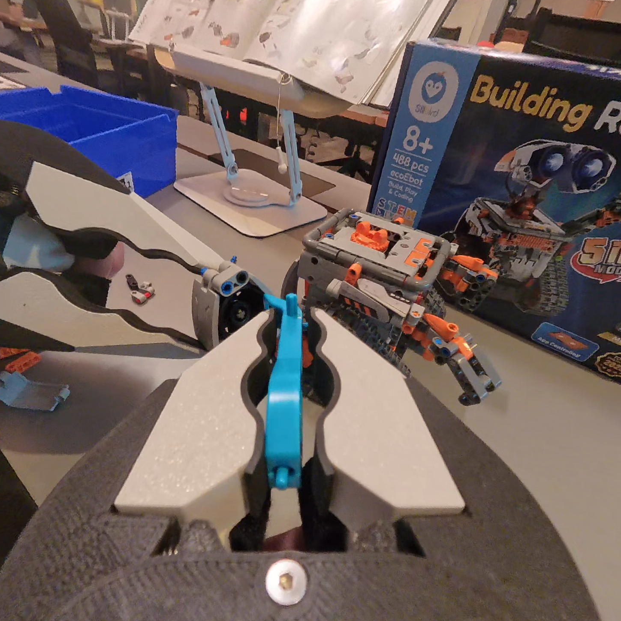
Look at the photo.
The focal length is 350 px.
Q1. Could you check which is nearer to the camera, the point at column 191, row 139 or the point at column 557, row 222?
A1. point at column 557, row 222

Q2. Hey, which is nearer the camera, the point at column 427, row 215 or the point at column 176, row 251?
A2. point at column 176, row 251

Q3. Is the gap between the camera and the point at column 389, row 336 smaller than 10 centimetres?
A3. no

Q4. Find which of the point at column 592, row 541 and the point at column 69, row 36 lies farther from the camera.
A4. point at column 69, row 36

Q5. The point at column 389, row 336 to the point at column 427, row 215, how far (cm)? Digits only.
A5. 18.6

